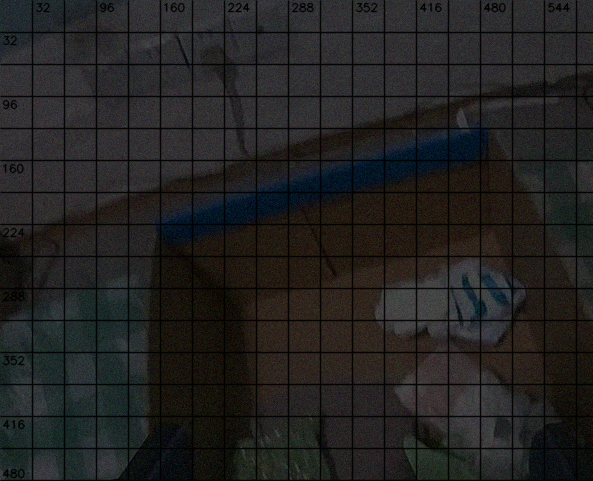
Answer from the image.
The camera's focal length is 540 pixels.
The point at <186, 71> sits 852 mm from the camera.
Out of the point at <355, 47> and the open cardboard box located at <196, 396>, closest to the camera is the open cardboard box located at <196, 396>.
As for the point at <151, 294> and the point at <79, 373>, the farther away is the point at <79, 373>.
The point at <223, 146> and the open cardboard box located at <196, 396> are 734 mm apart.
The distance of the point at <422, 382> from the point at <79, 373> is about 286 mm.
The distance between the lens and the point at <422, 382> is 304 mm.
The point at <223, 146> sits 992 mm from the camera.
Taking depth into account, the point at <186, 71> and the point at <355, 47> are 286 mm apart.
